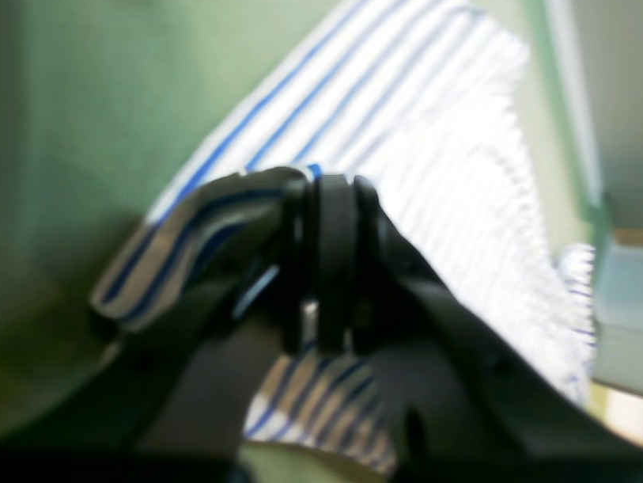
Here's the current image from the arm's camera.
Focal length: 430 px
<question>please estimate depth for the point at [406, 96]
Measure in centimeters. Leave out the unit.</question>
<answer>29.7</answer>
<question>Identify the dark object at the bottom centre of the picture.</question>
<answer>It is the black gripper, reaching up towards the middle of the picture.</answer>
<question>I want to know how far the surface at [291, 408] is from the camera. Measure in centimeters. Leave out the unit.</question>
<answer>23.5</answer>
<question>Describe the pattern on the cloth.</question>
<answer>The cloth has blue stripes on a white background.</answer>
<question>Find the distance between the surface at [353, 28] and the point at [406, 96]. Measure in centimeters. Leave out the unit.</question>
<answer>6.4</answer>
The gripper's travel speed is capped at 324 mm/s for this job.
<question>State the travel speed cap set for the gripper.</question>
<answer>324 mm/s</answer>
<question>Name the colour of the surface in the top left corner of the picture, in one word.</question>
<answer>Green</answer>
